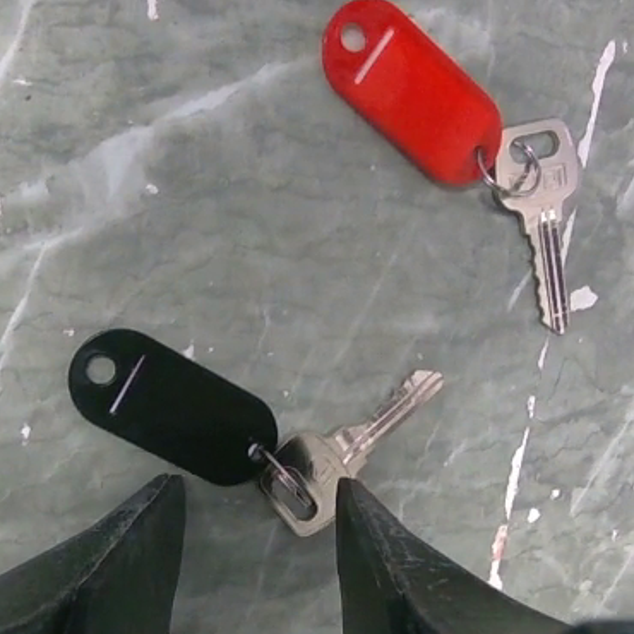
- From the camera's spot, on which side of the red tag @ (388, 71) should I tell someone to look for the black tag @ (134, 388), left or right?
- Left
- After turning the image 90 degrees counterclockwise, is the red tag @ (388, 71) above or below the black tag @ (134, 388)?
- Above
